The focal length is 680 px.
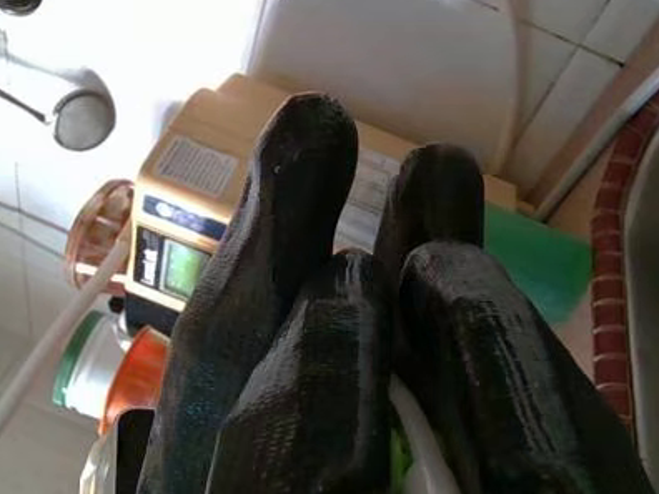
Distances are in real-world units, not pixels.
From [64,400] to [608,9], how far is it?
567mm

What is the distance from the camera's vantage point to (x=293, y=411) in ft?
0.202

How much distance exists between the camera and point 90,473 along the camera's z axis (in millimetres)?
167

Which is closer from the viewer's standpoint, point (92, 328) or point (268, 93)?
point (268, 93)

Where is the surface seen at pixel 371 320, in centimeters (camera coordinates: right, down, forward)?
(0.5, 0.8, 7.5)

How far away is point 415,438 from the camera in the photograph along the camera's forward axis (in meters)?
0.068

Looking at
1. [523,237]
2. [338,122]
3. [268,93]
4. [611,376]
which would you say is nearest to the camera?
[338,122]

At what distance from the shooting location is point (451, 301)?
7.4cm

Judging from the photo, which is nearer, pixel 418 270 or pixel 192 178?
pixel 418 270

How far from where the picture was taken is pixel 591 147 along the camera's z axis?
1.542ft

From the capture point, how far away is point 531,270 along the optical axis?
41.1 cm

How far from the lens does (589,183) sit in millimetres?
469

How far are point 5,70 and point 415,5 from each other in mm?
422

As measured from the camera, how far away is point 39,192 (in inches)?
31.40

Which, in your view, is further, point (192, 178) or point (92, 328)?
point (92, 328)

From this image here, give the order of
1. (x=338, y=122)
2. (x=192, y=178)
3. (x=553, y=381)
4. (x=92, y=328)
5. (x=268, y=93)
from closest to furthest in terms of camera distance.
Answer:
1. (x=553, y=381)
2. (x=338, y=122)
3. (x=192, y=178)
4. (x=268, y=93)
5. (x=92, y=328)

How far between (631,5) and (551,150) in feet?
0.444

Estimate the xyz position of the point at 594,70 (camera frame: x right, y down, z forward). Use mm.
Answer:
(204, -135, 501)

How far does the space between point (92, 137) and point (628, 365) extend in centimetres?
54.1

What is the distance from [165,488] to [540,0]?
1.540 ft

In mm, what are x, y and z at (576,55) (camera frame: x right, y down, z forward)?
(188, -146, 498)

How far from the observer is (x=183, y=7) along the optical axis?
569 millimetres

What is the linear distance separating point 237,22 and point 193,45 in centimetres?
5.2
